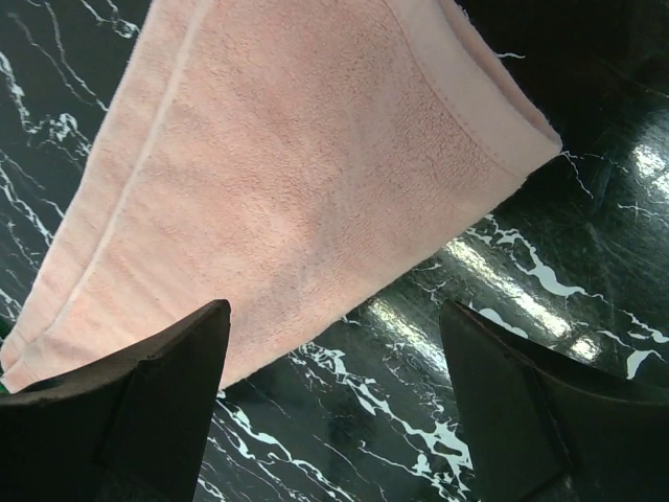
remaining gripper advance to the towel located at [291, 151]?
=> Only counting the approach direction, the towel located at [291, 151] is forward of the fingertip plane by 0.088 m.
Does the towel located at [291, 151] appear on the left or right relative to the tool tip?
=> To bring the tool in line with the towel located at [291, 151], nudge it left.
